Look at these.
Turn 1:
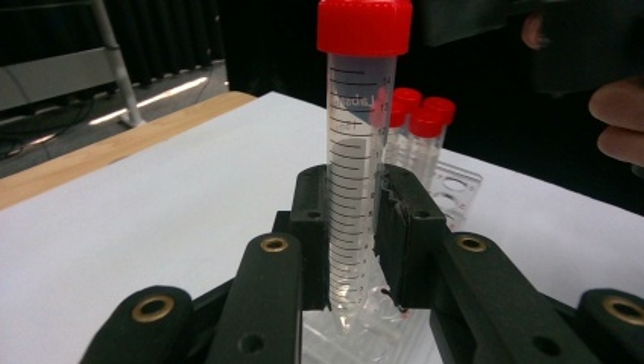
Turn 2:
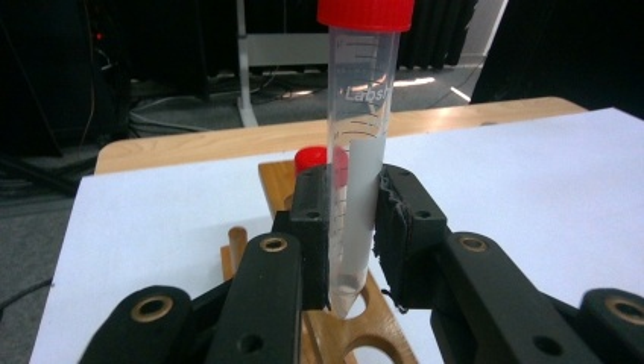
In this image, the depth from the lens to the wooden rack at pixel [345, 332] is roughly 129 millimeters.
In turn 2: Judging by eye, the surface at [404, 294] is 80 millimeters from the camera.
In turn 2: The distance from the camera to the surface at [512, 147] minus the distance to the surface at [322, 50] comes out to -1335 millimeters.
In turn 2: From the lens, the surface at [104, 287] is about 227 millimeters away.
